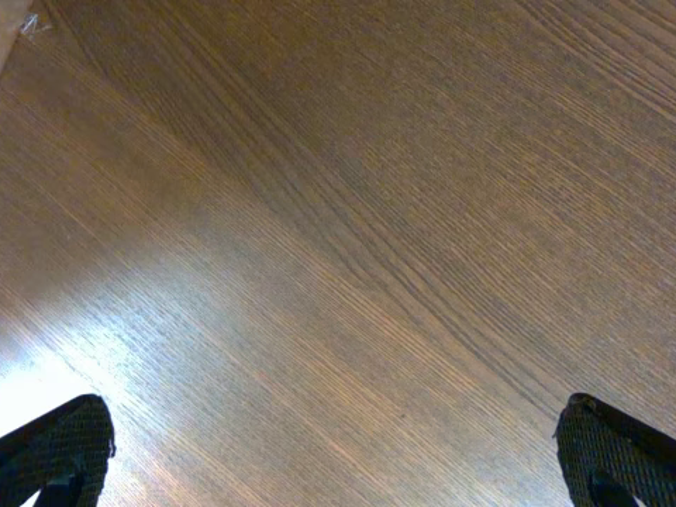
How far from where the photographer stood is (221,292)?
307mm

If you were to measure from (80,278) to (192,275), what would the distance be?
0.093 m

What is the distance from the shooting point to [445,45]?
0.827 feet

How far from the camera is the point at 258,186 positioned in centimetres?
29.1

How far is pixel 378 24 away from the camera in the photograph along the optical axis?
260 millimetres

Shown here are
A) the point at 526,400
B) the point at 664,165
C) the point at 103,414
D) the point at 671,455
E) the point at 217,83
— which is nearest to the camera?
the point at 671,455

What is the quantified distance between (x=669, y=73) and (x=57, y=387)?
0.452m

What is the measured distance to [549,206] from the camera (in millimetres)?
249

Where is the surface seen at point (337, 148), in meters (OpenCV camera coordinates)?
(0.000, -0.063, 0.274)

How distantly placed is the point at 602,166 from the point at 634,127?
0.024m

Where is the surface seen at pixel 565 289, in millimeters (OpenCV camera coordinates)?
(126, 20, 252)

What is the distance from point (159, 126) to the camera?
303 millimetres

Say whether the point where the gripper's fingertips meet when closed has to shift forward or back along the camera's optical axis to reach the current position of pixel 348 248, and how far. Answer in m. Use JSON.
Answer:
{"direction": "forward", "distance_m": 0.186}

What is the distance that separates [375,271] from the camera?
27.8 cm

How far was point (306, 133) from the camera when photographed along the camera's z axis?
278mm

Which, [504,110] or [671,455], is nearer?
[671,455]

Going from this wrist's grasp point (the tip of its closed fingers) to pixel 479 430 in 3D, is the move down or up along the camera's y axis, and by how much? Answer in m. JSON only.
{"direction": "down", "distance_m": 0.073}

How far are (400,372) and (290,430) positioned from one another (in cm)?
8.7

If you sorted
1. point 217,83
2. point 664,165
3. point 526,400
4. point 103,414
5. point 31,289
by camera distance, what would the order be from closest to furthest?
point 103,414
point 664,165
point 526,400
point 217,83
point 31,289

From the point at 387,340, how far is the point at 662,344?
0.491 ft

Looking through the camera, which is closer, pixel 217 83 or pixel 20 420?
pixel 217 83

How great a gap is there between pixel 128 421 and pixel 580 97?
1.206 feet

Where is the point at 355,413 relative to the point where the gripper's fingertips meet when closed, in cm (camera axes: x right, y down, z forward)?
(1.1, 6.9, 19.8)

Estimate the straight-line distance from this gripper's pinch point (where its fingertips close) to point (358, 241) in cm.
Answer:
18.8

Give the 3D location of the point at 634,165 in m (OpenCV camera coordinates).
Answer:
(0.155, -0.046, 0.236)

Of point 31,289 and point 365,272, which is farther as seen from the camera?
point 31,289

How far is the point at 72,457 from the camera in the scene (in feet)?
0.269
